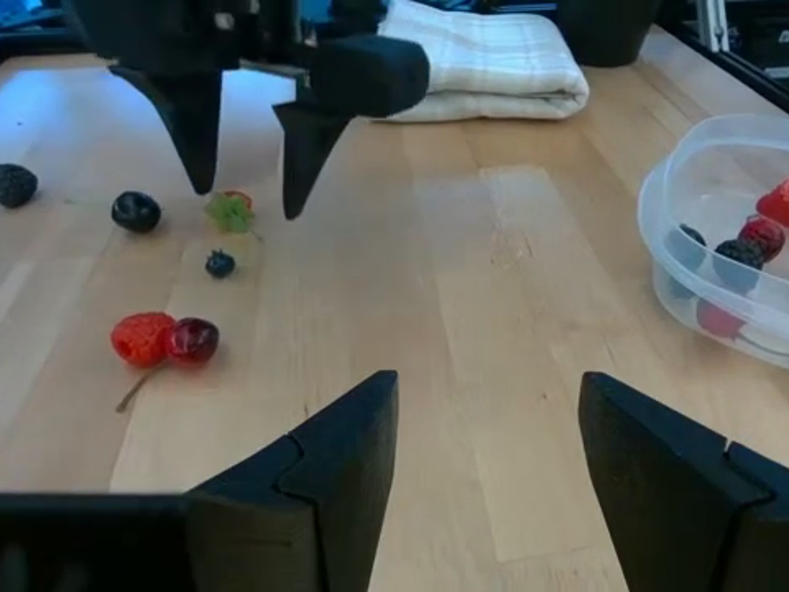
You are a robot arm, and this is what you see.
Left or right: which direction should I push the blackberry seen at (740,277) to widen its gap from the photo's centre line?

Right

Would `dist(the blackberry) < dist(the dark berry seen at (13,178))` evaluate to true, with dist measured from the camera?

Yes

Scanning the picture left to right like English text, which would you reach first, the red cherry seen at (193,342) or the dark berry?

The dark berry

To drag a selection box from the center of the dark berry to the center of the blackberry in top-origin pixel coordinates, would the y displacement be negative or positive?

Positive

Would nudging the camera rightward bring the red cherry seen at (193,342) closer to the middle of the view?

No

Is the strip of image to the left of the blackberry wider than the strip to its right?

Yes

